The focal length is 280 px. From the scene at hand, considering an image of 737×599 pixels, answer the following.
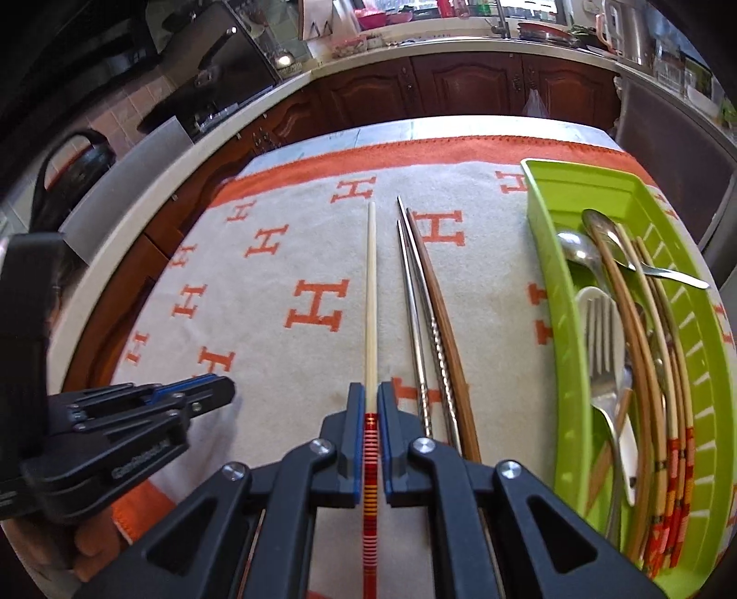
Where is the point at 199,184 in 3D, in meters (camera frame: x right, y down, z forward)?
(-0.348, -0.272, 0.453)

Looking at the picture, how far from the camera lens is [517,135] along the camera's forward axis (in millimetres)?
280

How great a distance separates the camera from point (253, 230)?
0.988ft

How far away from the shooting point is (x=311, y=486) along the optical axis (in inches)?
2.61

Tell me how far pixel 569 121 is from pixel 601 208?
0.874m

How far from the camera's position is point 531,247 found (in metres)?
0.181

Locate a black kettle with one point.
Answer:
(74,171)

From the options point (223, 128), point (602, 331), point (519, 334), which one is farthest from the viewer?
point (223, 128)

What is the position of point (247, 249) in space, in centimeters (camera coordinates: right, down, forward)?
(-13.3, -7.4, 28.1)

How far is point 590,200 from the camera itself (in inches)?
6.58

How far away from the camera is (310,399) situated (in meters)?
0.169

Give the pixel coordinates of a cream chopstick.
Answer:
[371,295]

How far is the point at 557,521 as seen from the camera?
0.146ft

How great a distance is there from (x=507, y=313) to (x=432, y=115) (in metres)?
0.944

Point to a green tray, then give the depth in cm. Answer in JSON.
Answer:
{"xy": [548, 258], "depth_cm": 14.4}

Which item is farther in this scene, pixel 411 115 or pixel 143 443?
pixel 411 115

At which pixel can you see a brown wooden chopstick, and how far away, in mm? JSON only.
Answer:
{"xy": [445, 332], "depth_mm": 161}

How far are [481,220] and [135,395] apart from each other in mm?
281

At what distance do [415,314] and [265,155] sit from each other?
0.506 m

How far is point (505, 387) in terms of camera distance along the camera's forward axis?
0.455 ft
